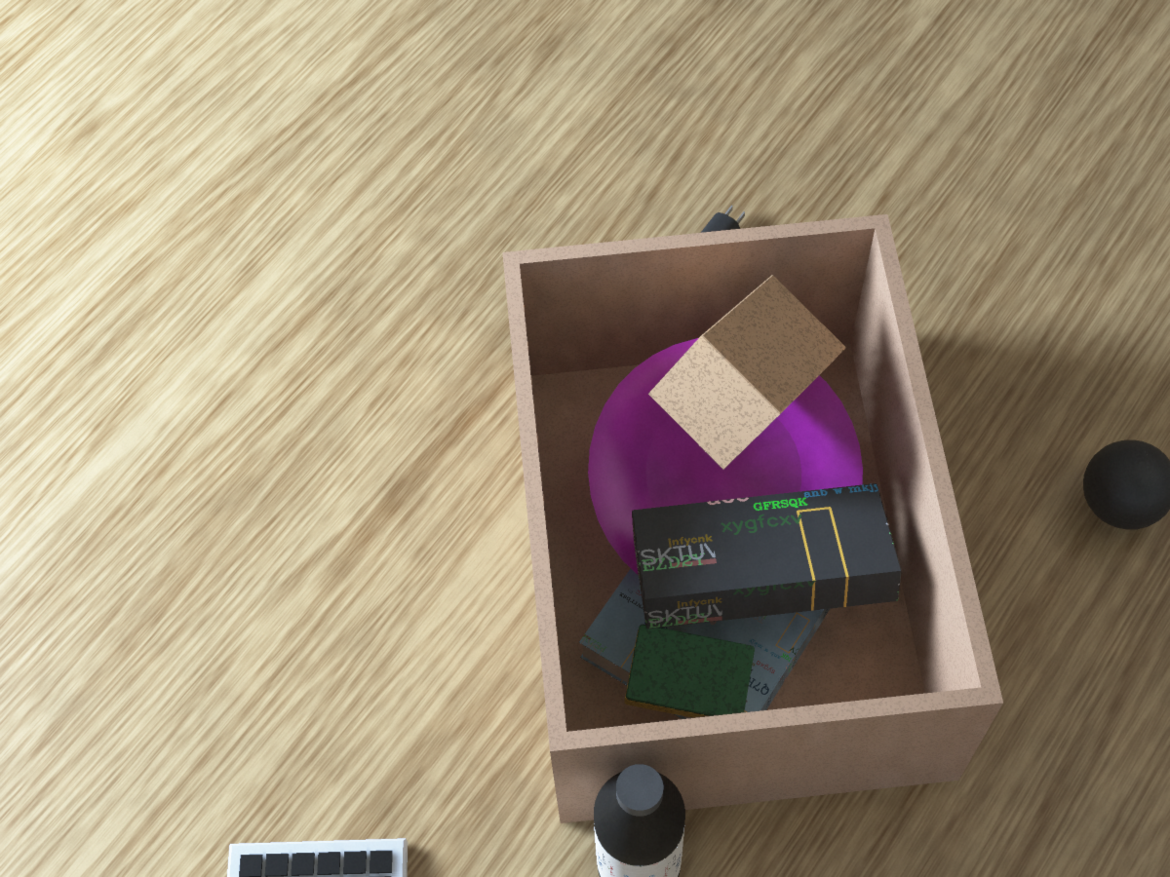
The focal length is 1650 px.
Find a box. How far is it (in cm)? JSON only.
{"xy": [764, 555], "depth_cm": 119.9}
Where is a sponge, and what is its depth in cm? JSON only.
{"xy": [688, 673], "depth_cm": 119.7}
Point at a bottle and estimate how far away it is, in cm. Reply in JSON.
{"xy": [639, 824], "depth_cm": 105.9}
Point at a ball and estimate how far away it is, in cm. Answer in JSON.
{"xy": [1128, 484], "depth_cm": 127.4}
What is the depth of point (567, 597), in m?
1.309
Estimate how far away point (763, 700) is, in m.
1.230
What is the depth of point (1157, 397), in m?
1.386
